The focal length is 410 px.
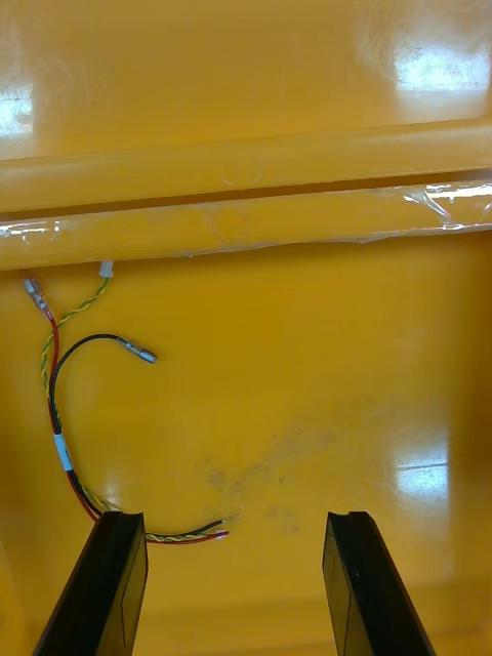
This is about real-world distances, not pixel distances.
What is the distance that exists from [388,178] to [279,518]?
0.641 ft

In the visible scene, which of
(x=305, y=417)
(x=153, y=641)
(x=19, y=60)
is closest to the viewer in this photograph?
(x=19, y=60)

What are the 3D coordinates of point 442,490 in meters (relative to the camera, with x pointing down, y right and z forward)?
(0.096, 0.121, 0.237)

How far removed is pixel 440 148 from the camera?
0.123 metres

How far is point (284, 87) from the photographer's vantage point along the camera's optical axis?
17.5cm

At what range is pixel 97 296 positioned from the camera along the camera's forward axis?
197mm

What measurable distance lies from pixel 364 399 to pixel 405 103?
14.5cm

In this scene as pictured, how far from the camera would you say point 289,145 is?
0.122m

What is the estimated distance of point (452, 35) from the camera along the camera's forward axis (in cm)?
17.2

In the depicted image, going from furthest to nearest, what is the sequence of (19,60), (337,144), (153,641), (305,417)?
(153,641)
(305,417)
(19,60)
(337,144)

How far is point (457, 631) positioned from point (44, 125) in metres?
0.384

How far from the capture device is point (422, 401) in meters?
0.220

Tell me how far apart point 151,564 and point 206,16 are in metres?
0.286

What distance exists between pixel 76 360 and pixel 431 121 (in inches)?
8.05

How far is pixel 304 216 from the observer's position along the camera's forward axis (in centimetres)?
12.7

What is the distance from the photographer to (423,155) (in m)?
0.123

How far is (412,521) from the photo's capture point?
242 millimetres

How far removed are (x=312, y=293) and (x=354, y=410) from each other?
70 mm

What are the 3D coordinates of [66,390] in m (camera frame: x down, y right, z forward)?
(0.033, -0.089, 0.210)

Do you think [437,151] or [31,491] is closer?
[437,151]

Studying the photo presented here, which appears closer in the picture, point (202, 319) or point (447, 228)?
point (447, 228)

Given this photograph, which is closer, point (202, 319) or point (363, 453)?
point (202, 319)

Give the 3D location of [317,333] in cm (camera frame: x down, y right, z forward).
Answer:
(0.3, 4.1, 20.7)
